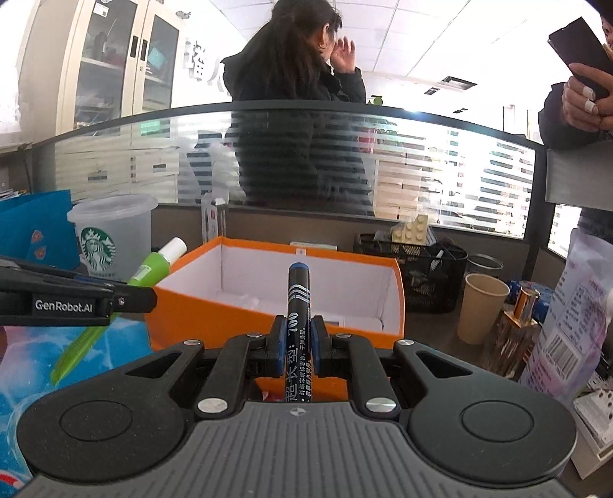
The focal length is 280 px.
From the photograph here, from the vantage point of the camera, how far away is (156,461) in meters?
0.04

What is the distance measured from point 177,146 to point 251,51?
27.9 cm

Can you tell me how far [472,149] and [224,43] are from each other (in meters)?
3.05

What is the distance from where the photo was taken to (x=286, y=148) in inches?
21.07

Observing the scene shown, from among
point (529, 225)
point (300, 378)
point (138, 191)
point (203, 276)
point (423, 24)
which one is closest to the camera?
point (300, 378)

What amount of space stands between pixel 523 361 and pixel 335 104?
538 mm

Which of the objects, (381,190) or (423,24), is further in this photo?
(423,24)

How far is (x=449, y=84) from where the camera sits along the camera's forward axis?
3.80m

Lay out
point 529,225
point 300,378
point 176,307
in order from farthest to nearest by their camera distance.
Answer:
point 529,225, point 176,307, point 300,378

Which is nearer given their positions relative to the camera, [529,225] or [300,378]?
[300,378]

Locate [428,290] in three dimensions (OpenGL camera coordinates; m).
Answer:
(0.233, -0.064, -0.462)

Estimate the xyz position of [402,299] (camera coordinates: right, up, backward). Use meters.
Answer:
(0.117, -0.050, -0.297)

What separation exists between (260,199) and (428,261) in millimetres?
347

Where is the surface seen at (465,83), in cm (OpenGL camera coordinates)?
(284.4, 285.3, -353.2)

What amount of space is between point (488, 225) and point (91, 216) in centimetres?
72.9

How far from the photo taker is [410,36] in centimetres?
246.9

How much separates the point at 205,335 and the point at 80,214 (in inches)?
10.97

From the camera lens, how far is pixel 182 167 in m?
0.58

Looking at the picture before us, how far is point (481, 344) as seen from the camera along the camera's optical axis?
1.209 ft

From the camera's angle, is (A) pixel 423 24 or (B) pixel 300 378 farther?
(A) pixel 423 24

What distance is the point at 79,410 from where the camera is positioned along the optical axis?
0.04m

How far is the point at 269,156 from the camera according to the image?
1.789 ft

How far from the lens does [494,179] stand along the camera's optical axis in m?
0.48
